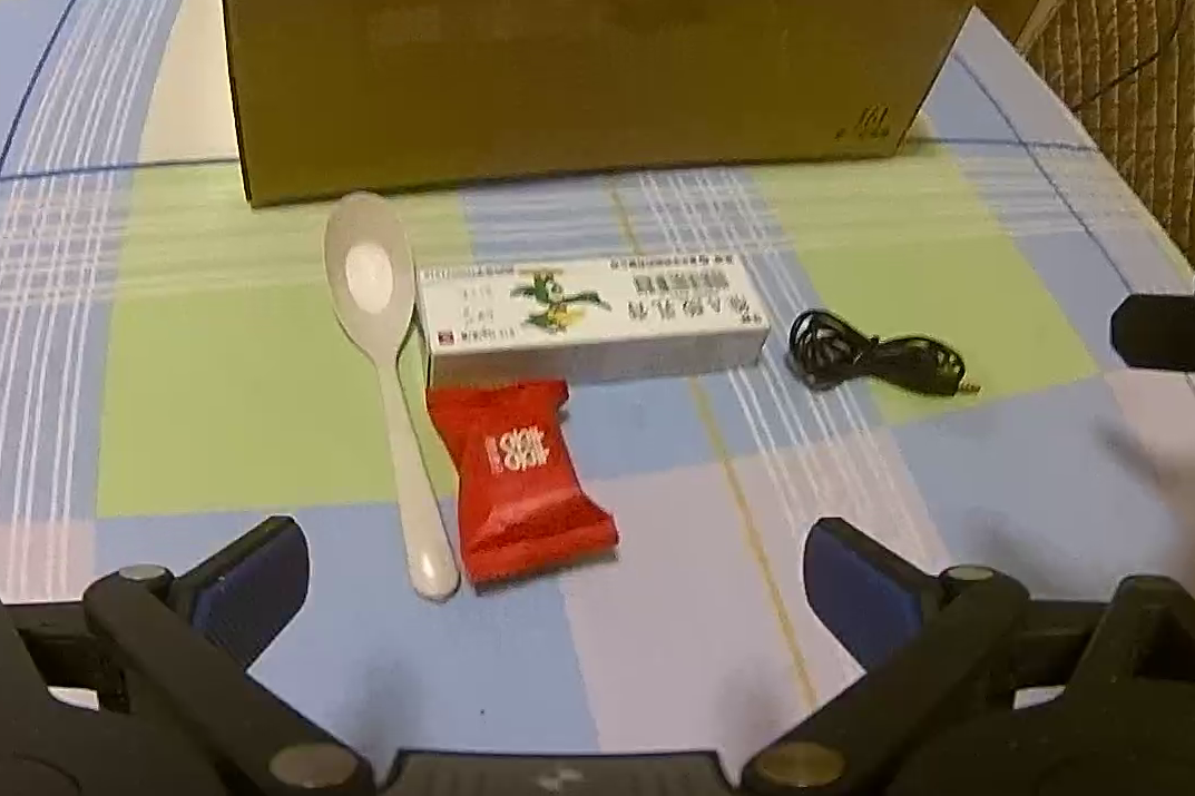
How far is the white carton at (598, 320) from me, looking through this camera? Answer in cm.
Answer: 28.9 centimeters
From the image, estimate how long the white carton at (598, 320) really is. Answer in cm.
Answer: 12.6 centimeters
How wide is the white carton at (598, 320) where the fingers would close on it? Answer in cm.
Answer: 4.5 centimeters
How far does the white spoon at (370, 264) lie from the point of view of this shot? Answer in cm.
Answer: 31.1 centimeters
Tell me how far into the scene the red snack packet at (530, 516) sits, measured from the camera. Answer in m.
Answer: 0.242 meters
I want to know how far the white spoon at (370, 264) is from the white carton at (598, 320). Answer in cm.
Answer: 9.1 centimeters
